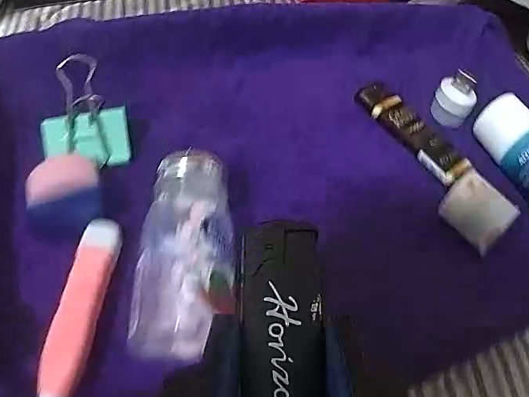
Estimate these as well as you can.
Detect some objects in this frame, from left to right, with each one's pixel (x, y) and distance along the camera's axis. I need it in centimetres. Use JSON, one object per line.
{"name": "pink and blue eraser", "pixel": [63, 191], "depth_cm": 19.0}
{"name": "teal binder clip", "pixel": [91, 130], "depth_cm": 21.6}
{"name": "clear glass bottle", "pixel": [184, 276], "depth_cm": 16.2}

